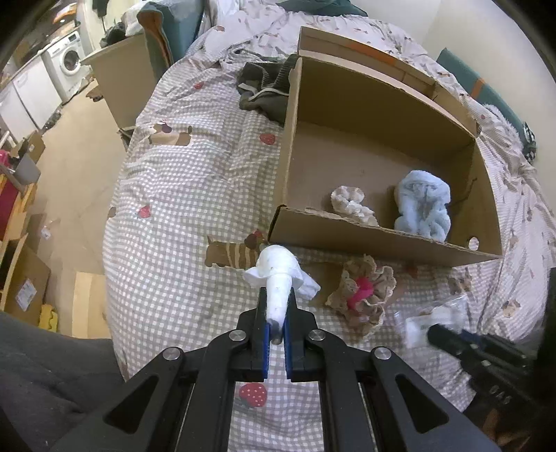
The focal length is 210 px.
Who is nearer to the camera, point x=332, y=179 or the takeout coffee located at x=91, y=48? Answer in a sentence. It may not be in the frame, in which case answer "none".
none
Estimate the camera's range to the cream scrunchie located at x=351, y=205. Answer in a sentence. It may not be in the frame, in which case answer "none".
It's 0.21 metres away.
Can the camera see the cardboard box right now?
Yes
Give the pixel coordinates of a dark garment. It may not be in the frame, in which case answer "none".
x=268, y=87
